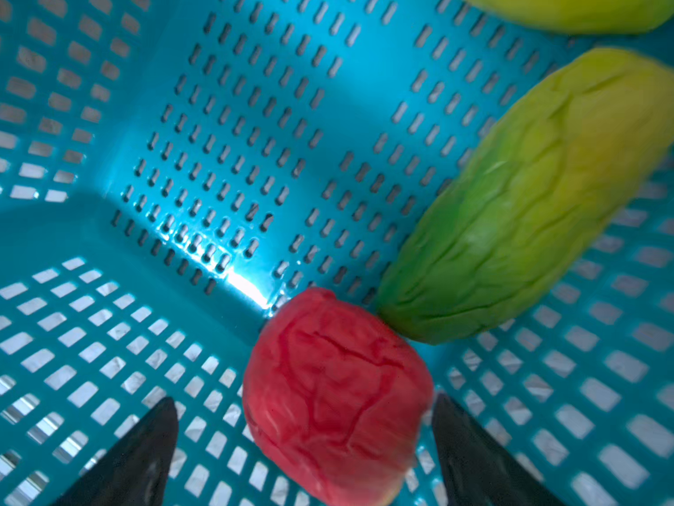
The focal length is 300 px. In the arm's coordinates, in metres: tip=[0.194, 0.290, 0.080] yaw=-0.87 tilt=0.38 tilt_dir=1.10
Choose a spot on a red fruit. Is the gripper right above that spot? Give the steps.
Red fruit: pixel (335, 392)
Where the gripper would land: (302, 411)
Offset right in the image ≈ 0.011 m
Offset up in the image ≈ 0.005 m
Image right, in the arm's axes = (cos(yaw), sin(yaw)) = (cos(-0.87), sin(-0.87)) = (0.645, -0.764)
Image up, in the arm's axes = (-sin(yaw), cos(yaw)) = (0.764, 0.645)
Move = offset right * image right + offset up * image up = 0.011 * (0.645, -0.764) + 0.005 * (0.764, 0.645) = (0.011, -0.005) m
New position = tip + move = (0.194, 0.290) + (0.011, -0.005) = (0.205, 0.285) m
Length of the move = sqrt(0.011^2 + (-0.005)^2) = 0.012 m
Lined up (within 0.02 m)? 0.012 < 0.02, so yes
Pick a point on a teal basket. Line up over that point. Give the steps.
Teal basket: pixel (23, 114)
Where the gripper would land: (302, 411)
Offset right in the image ≈ -0.121 m
Offset up in the image ≈ 0.095 m
Image right, in the arm's axes = (cos(yaw), sin(yaw)) = (cos(-0.87), sin(-0.87)) = (0.645, -0.764)
Image up, in the arm's axes = (-sin(yaw), cos(yaw)) = (0.764, 0.645)
Move = offset right * image right + offset up * image up = -0.121 * (0.645, -0.764) + 0.095 * (0.764, 0.645) = (-0.005, 0.154) m
New position = tip + move = (0.194, 0.290) + (-0.005, 0.154) = (0.189, 0.444) m
Length of the move = sqrt((-0.005)^2 + 0.154^2) = 0.154 m
Already lined up (within 0.02 m)? 0.154 >= 0.02, so no
